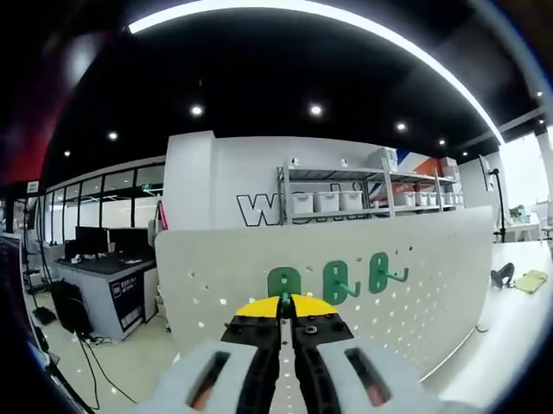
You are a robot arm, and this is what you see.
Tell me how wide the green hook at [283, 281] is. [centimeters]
2.4 cm
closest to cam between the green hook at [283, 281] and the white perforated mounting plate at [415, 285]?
the green hook
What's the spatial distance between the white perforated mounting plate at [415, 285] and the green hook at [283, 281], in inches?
7.0 in
